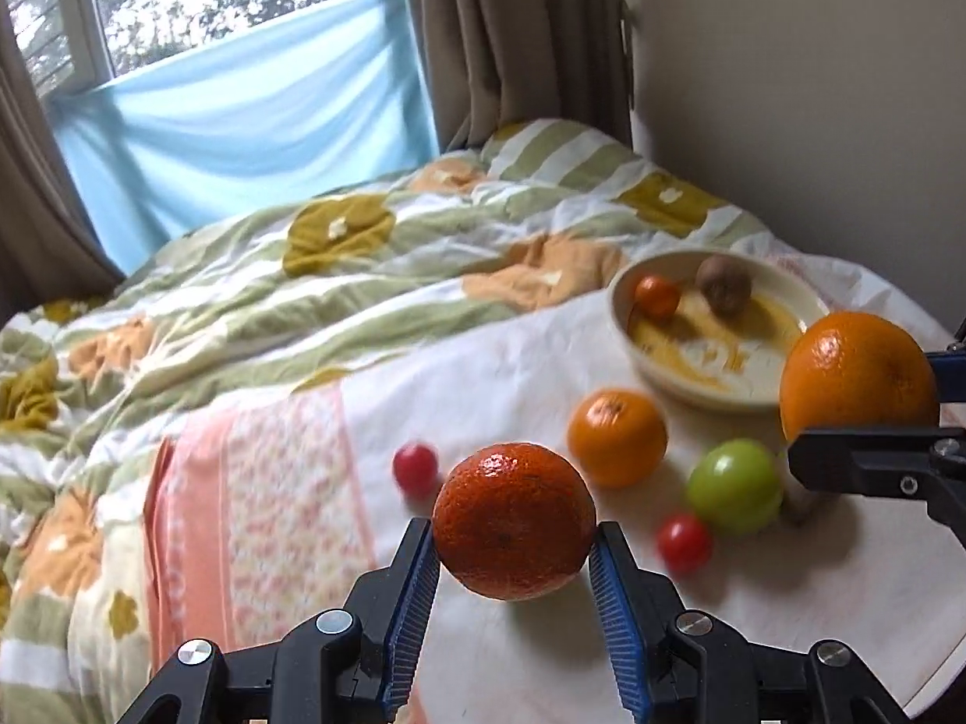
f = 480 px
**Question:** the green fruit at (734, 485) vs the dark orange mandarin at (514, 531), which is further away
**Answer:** My answer is the green fruit.

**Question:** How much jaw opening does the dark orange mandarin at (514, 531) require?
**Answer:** Somewhere near 3.9 centimetres.

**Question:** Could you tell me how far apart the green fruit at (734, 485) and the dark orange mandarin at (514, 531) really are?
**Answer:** That's roughly 17.7 centimetres.

